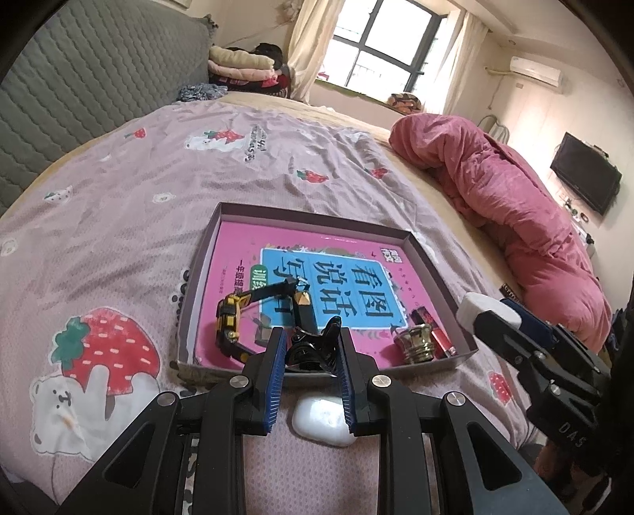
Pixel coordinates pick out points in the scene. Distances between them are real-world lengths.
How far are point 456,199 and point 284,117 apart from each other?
697mm

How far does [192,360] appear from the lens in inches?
6.71

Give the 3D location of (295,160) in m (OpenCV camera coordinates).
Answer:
(-0.042, -0.262, 0.531)

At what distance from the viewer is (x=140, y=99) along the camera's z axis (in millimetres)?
580

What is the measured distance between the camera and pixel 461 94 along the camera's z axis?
208.8cm

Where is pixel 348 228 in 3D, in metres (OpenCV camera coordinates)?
(0.053, -0.065, 0.361)

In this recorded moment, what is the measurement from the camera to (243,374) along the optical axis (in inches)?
3.37

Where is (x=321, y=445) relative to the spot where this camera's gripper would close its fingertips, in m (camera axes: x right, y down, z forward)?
(0.007, 0.107, 0.034)

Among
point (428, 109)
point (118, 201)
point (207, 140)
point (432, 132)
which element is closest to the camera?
point (118, 201)

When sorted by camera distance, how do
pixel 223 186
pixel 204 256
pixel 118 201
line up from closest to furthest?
pixel 204 256 → pixel 118 201 → pixel 223 186

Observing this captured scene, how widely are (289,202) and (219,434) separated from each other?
388mm

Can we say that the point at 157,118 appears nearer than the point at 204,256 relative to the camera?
No

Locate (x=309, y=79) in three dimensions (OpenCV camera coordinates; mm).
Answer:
(-36, -1905, 1880)

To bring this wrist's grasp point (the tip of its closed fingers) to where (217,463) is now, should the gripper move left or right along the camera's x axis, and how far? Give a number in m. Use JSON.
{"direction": "left", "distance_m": 0.024}

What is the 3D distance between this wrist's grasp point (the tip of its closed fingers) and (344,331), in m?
0.023

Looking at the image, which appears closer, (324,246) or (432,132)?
(324,246)

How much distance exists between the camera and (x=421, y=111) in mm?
2380

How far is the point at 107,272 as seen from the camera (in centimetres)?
19.6

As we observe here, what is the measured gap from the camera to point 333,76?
2.540 m

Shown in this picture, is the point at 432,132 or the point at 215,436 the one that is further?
the point at 432,132

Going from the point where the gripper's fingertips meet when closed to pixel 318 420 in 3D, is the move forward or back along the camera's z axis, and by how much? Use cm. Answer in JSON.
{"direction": "forward", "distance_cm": 3.6}

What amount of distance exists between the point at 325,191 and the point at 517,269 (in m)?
0.573

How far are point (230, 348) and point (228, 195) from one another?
0.908 feet

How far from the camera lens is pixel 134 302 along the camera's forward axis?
19.3 cm

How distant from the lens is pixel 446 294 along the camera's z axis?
295mm

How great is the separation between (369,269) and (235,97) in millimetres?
1388

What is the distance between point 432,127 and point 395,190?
1.661ft
